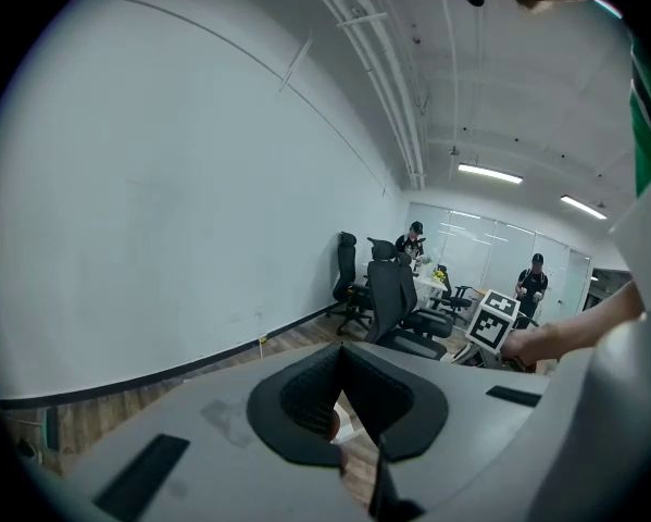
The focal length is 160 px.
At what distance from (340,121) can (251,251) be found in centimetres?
154.2

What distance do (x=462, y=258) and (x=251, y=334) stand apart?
13.357ft

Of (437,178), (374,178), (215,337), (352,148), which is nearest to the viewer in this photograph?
(215,337)

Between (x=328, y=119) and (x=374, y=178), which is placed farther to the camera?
(x=374, y=178)

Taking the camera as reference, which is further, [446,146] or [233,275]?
[446,146]

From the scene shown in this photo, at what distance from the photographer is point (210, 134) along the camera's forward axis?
0.664 metres

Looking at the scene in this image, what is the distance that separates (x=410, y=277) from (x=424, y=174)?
89.03 inches

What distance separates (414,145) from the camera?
190.8 cm

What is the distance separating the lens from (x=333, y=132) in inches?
53.89

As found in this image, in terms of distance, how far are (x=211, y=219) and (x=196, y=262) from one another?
26.4cm

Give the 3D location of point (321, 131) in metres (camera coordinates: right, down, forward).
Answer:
(-0.053, -1.162, 1.257)

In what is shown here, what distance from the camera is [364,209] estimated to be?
2.299 meters

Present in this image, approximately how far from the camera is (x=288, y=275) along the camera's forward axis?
146.5 cm

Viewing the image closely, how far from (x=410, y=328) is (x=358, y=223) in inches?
59.11

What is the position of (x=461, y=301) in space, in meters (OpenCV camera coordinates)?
(2.396, 0.725, 2.342)

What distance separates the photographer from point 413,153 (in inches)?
87.01

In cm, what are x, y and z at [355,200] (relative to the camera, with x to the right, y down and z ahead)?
(39.1, -79.0, 205.5)

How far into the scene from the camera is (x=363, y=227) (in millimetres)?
2424

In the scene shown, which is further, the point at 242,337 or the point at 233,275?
the point at 242,337

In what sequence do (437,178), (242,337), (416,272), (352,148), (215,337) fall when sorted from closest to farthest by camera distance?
1. (215,337)
2. (242,337)
3. (352,148)
4. (416,272)
5. (437,178)

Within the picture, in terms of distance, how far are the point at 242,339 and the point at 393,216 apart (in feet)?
12.096

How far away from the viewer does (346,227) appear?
203.4 cm

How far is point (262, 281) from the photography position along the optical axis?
1.252m
